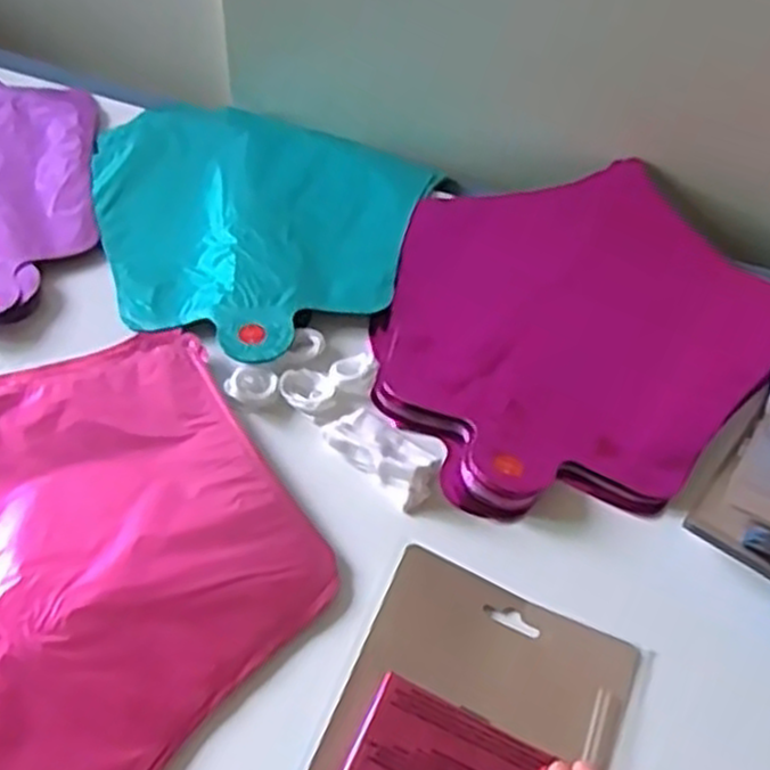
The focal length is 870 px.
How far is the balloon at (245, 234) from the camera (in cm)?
56.6
